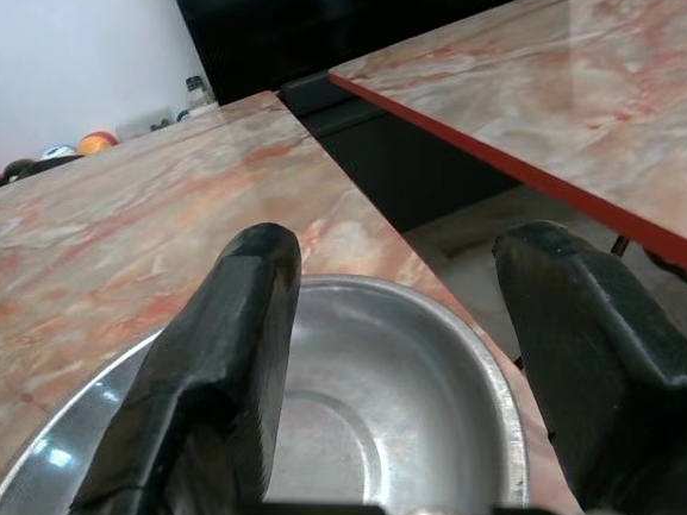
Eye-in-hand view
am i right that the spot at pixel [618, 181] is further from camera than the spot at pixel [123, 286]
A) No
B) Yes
A
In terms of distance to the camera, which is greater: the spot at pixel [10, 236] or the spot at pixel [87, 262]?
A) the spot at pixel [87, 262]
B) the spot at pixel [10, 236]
B
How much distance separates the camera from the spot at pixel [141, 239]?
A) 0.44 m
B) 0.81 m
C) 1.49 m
A
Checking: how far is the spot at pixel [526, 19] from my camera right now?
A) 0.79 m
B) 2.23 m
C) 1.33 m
A
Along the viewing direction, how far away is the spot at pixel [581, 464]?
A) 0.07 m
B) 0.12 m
A
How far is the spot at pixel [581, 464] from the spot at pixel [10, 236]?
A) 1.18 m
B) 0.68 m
B
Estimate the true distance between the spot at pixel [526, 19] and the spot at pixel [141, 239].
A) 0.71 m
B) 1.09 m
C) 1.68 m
A
